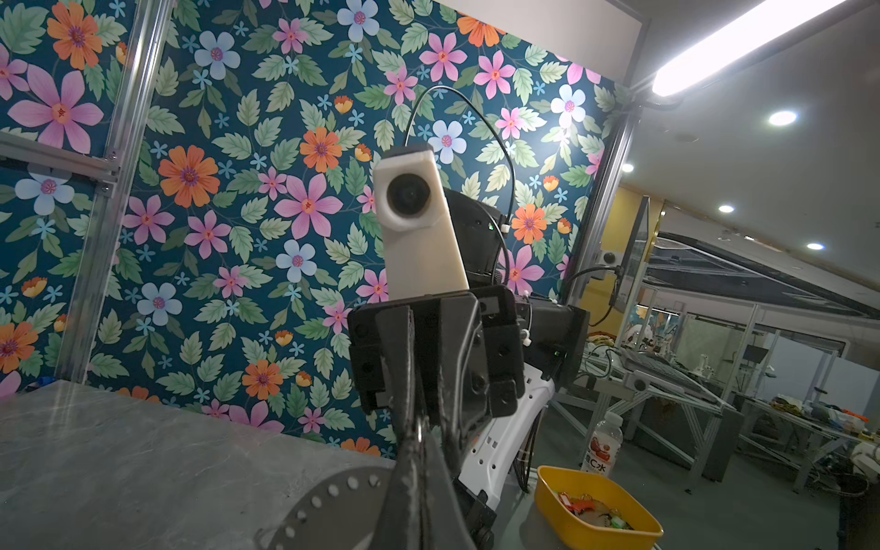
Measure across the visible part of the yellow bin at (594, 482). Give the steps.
True size: about 26.0 cm
Edge pixels: (536, 504), (658, 521)
Apparent size = sqrt((658 - 536)^2 + (521 - 504)^2) = 123 px
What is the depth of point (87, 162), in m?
0.549
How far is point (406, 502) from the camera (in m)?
0.066
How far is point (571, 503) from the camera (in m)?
0.705
